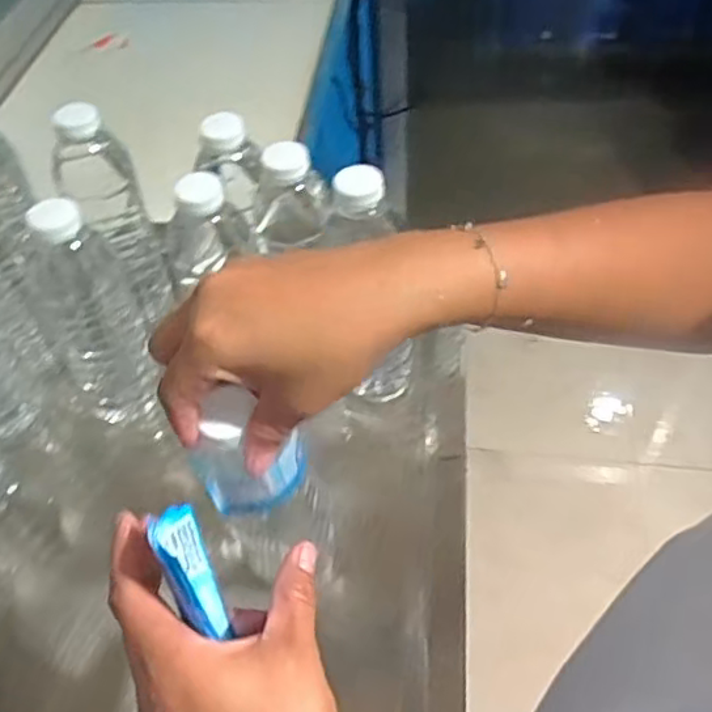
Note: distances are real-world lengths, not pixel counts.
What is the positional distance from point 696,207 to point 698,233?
14 millimetres

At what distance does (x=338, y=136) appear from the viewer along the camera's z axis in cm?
157.0

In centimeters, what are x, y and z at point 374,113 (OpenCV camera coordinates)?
(4.0, -50.6, 153.0)

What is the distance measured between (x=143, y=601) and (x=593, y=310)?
0.238 metres

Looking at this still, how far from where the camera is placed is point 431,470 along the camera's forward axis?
0.570m

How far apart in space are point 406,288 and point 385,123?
1318 millimetres

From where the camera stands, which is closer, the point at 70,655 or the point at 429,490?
the point at 70,655

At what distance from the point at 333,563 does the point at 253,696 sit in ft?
0.806

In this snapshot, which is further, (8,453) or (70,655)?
(8,453)

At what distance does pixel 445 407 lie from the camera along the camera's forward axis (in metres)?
0.595

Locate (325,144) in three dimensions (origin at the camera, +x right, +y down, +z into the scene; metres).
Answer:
(-0.066, -0.453, 1.575)

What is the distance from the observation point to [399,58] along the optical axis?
4.701ft

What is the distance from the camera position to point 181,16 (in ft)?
3.811

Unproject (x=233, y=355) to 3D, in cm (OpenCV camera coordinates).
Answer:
(-5.2, 0.0, 31.6)

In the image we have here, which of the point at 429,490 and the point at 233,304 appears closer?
the point at 233,304

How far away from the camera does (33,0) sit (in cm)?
109.2

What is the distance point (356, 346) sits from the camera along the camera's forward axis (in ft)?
1.043

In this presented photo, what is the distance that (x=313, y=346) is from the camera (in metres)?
0.317

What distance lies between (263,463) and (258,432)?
2.1cm

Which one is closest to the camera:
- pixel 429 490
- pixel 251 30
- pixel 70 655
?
pixel 70 655

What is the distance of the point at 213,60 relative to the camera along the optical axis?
1246 mm

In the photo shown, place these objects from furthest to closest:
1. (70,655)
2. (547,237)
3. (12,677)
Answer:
(12,677)
(70,655)
(547,237)

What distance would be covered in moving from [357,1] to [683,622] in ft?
4.308
